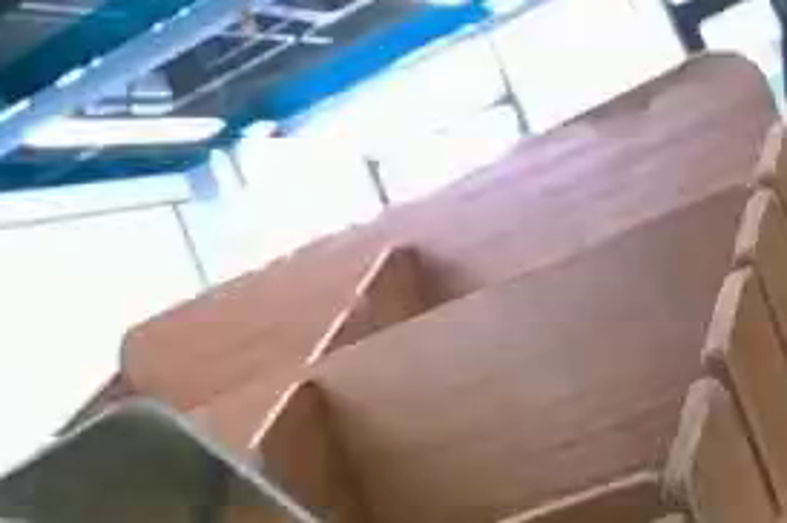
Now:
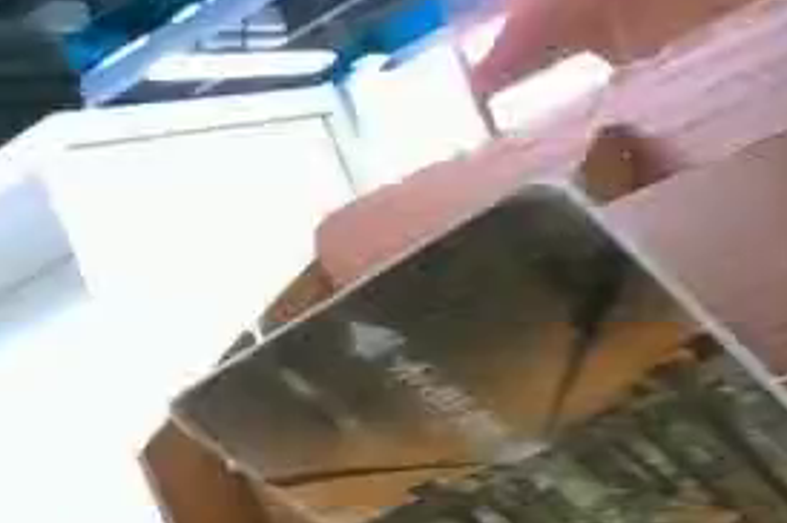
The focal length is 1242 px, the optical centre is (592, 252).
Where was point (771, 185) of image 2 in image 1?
[524, 321]
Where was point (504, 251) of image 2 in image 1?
[116, 461]
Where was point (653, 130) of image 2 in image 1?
[444, 251]
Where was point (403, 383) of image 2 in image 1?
out of view
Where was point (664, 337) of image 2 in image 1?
out of view
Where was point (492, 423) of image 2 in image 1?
out of view
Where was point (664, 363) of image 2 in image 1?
out of view
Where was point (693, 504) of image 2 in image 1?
out of view
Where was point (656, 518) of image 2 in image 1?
out of view
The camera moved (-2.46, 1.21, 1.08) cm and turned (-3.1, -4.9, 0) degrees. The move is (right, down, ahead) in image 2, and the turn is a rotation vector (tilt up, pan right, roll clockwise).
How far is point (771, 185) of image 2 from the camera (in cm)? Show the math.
Same point in image 1: (524, 321)
Lens distortion: small
Corrected for the turn = (524, 321) rotated by (3.1, 4.9, 0) degrees = (630, 254)
Shift in x = 630 - 771 = -141 px
Pixels from centre = 630 - 592 = 38 px
Depth = (focal length * move right - pixels from centre * move ahead) / shift = (1242 * (-2.46) - 38 * 1.08) / (-141) = (-3055.32 - 41.04) / (-141) = -3096.36 / (-141) = 22.0 cm
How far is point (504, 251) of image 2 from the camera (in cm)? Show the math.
Same point in image 1: (116, 461)
Lens distortion: small
Corrected for the turn = (116, 461) rotated by (3.1, 4.9, 0) degrees = (237, 388)
Shift in x = 237 - 504 = -267 px
Pixels from centre = 237 - 592 = -355 px
Depth = (focal length * move right - pixels from centre * move ahead) / shift = (1242 * (-2.46) - (-355) * 1.08) / (-267) = (-3055.32 - (-383.4)) / (-267) = -2671.92 / (-267) = 10.0 cm
